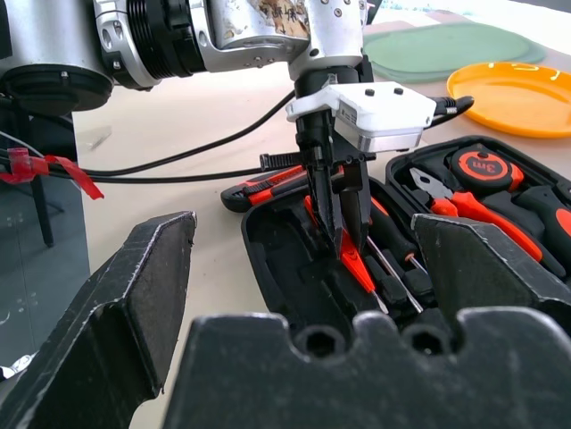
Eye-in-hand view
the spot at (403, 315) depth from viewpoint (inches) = 10
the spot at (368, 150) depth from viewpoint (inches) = 7
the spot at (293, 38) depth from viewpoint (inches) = 9
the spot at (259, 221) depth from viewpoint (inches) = 12
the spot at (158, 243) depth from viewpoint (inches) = 3
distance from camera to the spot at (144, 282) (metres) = 0.06
